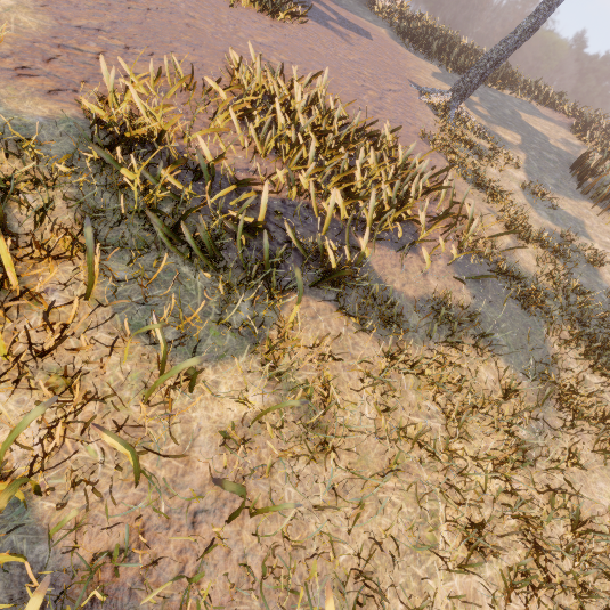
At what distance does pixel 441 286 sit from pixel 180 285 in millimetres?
4644

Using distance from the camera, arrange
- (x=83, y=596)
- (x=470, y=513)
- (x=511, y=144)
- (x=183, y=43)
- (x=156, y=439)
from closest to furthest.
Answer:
1. (x=83, y=596)
2. (x=156, y=439)
3. (x=470, y=513)
4. (x=183, y=43)
5. (x=511, y=144)

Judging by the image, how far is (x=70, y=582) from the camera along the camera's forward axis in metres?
2.45

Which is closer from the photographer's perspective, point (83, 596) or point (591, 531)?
point (83, 596)

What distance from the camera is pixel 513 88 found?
23.5m

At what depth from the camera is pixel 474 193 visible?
33.8 ft

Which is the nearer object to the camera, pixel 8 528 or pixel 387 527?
pixel 8 528

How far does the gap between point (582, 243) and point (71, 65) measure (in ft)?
41.3

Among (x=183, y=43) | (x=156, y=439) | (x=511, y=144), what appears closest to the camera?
(x=156, y=439)

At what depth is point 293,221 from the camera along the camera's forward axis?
6.03m

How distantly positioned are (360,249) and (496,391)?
2.95 metres

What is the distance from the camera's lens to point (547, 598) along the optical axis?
3.83 m

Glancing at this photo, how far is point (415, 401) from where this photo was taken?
4.74 m

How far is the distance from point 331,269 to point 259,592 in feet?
11.9

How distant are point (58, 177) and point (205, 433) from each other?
3.71 meters

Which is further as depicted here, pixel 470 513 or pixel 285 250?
pixel 285 250

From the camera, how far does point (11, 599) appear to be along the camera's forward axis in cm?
229

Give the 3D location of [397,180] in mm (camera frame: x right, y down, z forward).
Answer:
(1824, -2469, 7187)

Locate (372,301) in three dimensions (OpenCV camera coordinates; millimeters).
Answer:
(1021, -60, 5570)

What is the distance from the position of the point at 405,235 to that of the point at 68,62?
6970mm

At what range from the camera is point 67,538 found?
2.57m

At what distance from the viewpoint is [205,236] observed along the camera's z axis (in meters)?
4.23

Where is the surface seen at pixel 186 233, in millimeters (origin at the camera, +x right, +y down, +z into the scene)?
(-1397, -851, 4253)
